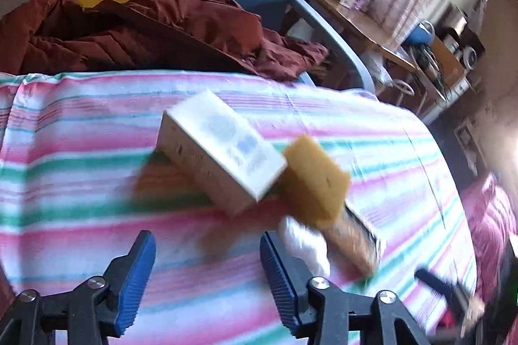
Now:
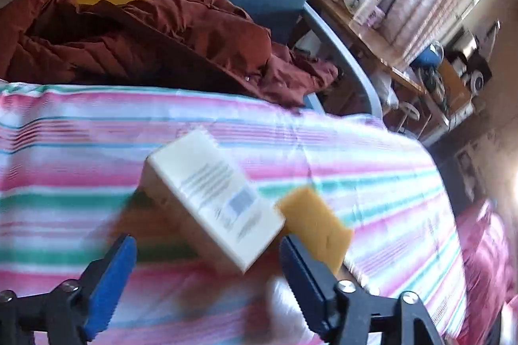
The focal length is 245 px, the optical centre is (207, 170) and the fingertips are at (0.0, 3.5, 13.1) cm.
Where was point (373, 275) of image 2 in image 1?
[378, 227]
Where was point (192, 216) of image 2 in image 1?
[206, 155]
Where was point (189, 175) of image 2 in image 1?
[201, 122]
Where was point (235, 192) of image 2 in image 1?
[242, 136]
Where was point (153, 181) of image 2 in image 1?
[169, 134]
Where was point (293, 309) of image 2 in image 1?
[305, 243]
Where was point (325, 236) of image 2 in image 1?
[325, 176]
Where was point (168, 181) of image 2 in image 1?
[183, 129]
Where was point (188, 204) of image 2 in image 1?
[201, 145]
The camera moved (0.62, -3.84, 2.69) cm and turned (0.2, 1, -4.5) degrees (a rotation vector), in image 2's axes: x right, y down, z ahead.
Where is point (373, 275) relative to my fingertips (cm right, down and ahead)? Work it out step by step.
Same point in image 1: (378, 227)
Lens distortion: too large to triangulate
Estimated depth ≈ 22.9 cm
Right of the camera ≈ 20.4 cm
Down from the camera ≈ 13.0 cm
Offset = (right, down, depth) − fingertips = (20.4, 13.0, 22.9) − (0.0, 3.5, 13.1) = (20.4, 9.5, 9.8) cm
Is that point where the fingertips would close? no
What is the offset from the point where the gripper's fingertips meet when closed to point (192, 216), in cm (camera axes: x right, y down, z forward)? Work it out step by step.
Same point in image 1: (206, 155)
Lens distortion: small
Without the rotation = (206, 155) rotated by (-0.2, -1, 4.5) degrees = (203, 156)
Shift in y = 156 − 216 = -60 px
Pixels from centre = 156 − 170 = -14 px
Depth = (focal length × move down − pixels from centre × move ahead) ÷ shift = (245 × (-3.84) − (-14) × 2.69) ÷ (-60) = (-940.8 − (-37.66)) ÷ (-60) = -903.14 ÷ (-60) = 15.1 cm
Right of the camera = (x − centre x) × depth ÷ focal length = (192 − 207) × 15.1 ÷ 245 = -0.9 cm
Down from the camera = (y − centre y) × depth ÷ focal length = (216 − 170) × 15.1 ÷ 245 = 2.8 cm
Offset = (right, down, depth) − fingertips = (-0.9, 2.8, 15.1) − (0.0, 3.5, 13.1) = (-0.9, -0.7, 2.0) cm
Is that point where the fingertips would close? no
